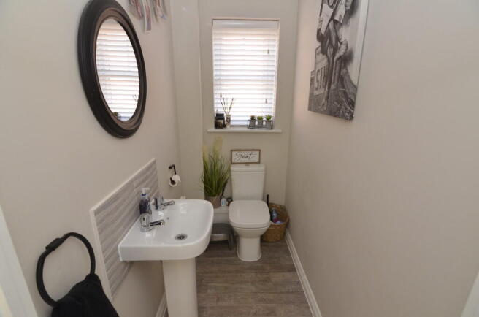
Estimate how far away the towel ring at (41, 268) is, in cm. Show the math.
Edge pixels: (37, 289), (91, 245)
Actual size ≈ 20.2 cm
Apparent size = √((91 - 37)² + (289 - 245)²) = 70 px
Focal length ≈ 210 px
Depth = focal length · actual size / apparent size = 210 · 20.2 / 70 = 60.6 cm
